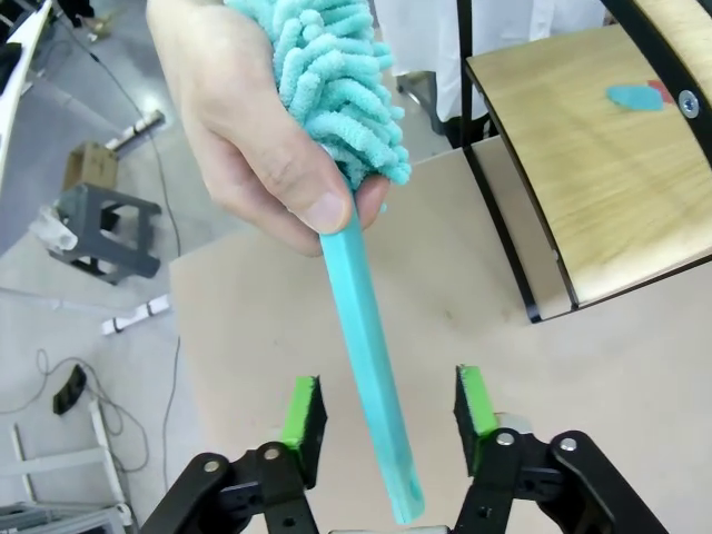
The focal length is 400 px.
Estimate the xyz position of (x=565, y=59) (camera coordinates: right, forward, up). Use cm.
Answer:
(15.9, 25.6, 16.7)

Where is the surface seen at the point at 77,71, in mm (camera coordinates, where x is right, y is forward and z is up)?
(-2080, 2165, 1484)

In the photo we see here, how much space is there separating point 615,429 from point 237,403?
41.9 centimetres

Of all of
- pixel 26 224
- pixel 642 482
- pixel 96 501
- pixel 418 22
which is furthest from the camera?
pixel 26 224

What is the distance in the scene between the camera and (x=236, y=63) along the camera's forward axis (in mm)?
115

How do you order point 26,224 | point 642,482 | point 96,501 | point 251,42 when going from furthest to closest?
point 26,224, point 96,501, point 642,482, point 251,42

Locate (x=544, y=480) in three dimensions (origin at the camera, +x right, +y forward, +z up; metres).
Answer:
(0.048, 0.090, -0.054)

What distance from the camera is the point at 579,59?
9.97 inches

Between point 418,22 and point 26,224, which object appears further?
point 26,224

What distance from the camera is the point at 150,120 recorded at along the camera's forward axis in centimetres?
178.6

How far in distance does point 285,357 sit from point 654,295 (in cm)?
41.1

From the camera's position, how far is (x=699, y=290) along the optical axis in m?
0.337

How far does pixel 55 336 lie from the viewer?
1.684 m

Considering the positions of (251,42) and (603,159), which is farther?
(603,159)

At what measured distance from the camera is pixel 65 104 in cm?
144.2

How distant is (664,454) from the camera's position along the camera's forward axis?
31.7cm

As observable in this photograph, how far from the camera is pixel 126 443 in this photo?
4.769 ft

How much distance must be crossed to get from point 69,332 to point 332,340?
75.10 inches

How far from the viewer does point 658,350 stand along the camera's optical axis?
0.341 metres

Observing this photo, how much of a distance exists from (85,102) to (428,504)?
284.9 cm

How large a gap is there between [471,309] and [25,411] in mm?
2539

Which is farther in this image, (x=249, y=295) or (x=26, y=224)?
(x=26, y=224)

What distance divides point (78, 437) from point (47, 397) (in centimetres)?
34.0
